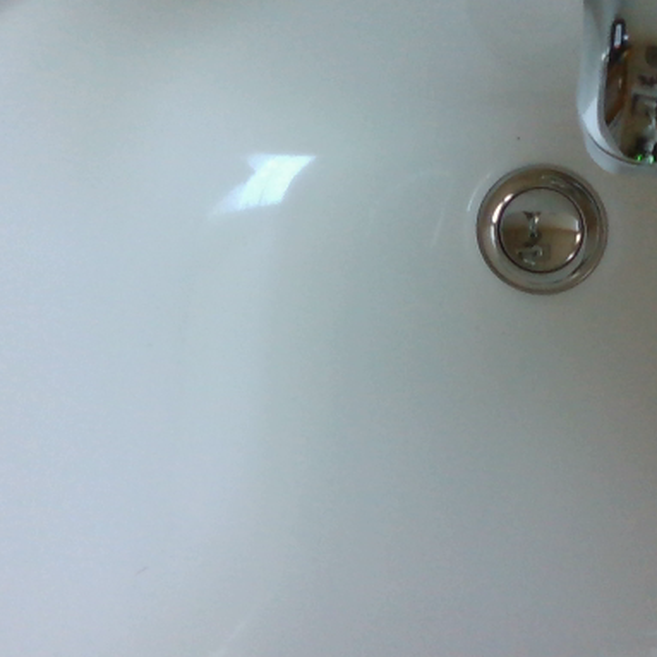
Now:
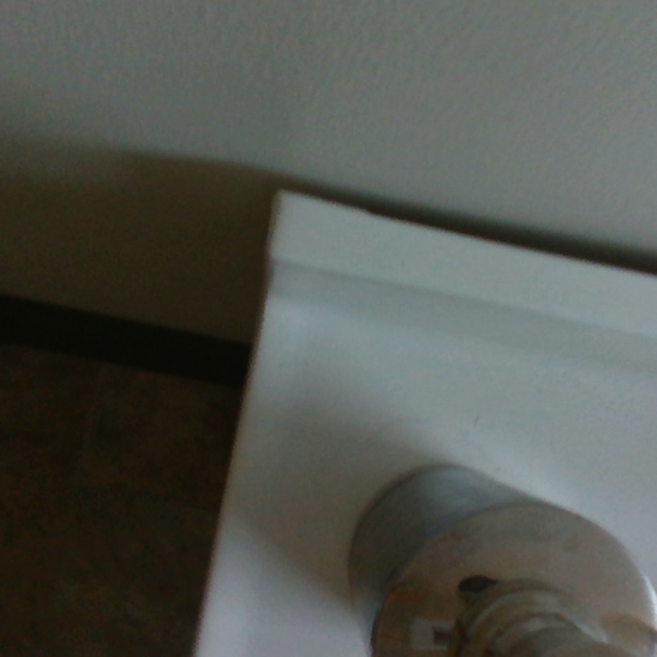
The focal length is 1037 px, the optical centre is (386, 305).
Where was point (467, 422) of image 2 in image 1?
out of view
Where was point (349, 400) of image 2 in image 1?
out of view
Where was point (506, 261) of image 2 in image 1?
out of view
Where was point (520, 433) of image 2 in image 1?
out of view
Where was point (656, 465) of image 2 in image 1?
out of view
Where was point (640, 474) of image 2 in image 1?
out of view
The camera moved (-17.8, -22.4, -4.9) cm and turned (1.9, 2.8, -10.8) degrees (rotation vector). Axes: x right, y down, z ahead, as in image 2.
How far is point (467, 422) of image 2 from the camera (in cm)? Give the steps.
Match in image 1: out of view, so can't triangulate
Depth ≈ 36.2 cm
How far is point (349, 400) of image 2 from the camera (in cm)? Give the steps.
Match in image 1: out of view, so can't triangulate
Depth ≈ 36.0 cm
